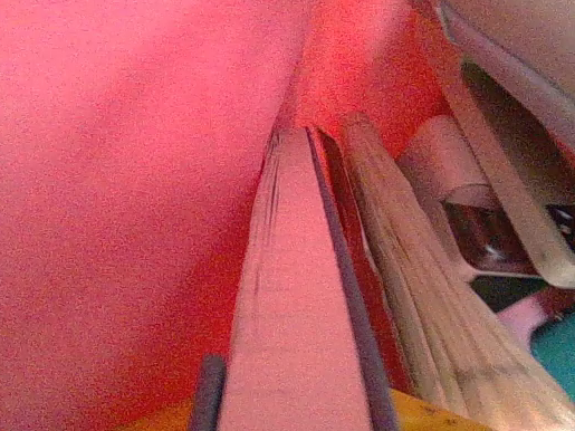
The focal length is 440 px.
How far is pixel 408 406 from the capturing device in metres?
0.072

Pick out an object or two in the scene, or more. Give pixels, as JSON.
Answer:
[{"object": "book", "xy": [293, 325]}]

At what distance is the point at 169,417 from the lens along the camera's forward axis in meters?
0.071

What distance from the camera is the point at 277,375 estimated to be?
61 mm

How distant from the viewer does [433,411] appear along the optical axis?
7.0 centimetres
